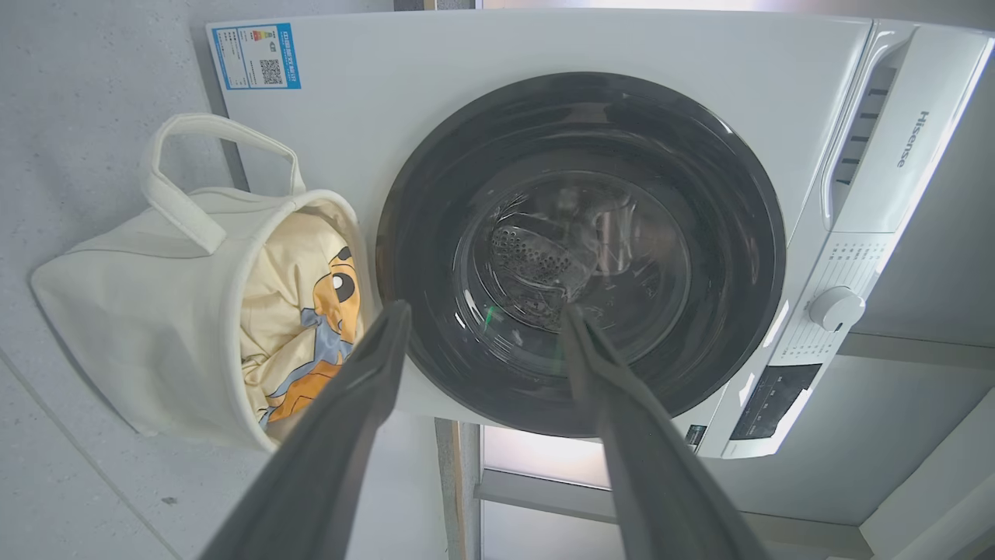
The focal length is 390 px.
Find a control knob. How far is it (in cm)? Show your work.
Position in the image: (836, 308)
Opposite edges: (821, 327), (852, 291)
Apparent span = sqrt((852 - 821)^2 + (327 - 291)^2) = 48 px
Actual span ≈ 5.5 cm
Depth = focal length * actual span / apparent span = 390 * 5.5 / 48 = 44.7 cm
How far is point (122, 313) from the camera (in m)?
0.322
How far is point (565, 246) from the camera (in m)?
0.529
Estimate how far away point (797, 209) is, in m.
0.408
